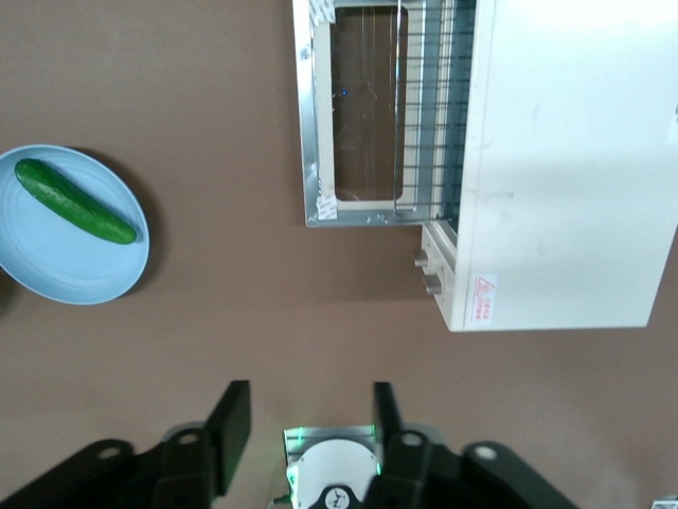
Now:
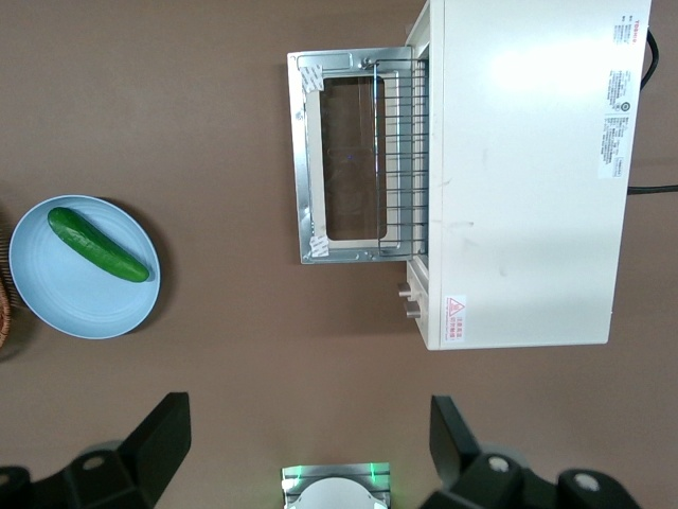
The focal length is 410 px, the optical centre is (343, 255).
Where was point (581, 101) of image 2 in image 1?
[662, 45]
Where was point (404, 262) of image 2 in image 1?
[419, 226]
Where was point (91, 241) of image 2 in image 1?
[68, 199]
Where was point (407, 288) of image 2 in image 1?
[423, 257]
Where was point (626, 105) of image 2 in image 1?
out of view
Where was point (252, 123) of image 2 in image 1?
[249, 61]
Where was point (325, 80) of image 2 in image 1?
[337, 9]
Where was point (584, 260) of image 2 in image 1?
[634, 238]
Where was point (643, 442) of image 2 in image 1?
[648, 408]
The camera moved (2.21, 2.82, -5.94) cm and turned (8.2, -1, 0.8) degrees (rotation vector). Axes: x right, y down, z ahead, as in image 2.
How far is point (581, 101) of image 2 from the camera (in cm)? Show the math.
Match in image 1: (662, 45)
Lens distortion: small
Without the rotation = (662, 45) rotated by (-8.2, 1, -0.8) degrees = (651, 108)
Shift in x = 651 − 581 = 70 px
Pixels from centre = 651 − 343 = 308 px
Depth = (focal length × move right − pixels from centre × move ahead) ÷ shift = (410 × 2.21 − 308 × (-5.94)) ÷ 70 = (906.1 − (-1829.52)) ÷ 70 = 2735.62 ÷ 70 = 39.1 cm
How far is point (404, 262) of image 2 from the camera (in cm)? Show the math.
Match in image 1: (419, 226)
Lens distortion: small
Without the rotation = (419, 226) rotated by (-8.2, 1, -0.8) degrees = (426, 284)
Shift in x = 426 − 404 = 22 px
Pixels from centre = 426 − 343 = 83 px
Depth = (focal length × move right − pixels from centre × move ahead) ÷ shift = (410 × 2.21 − 83 × (-5.94)) ÷ 22 = (906.1 − (-493.02)) ÷ 22 = 1399.12 ÷ 22 = 63.6 cm
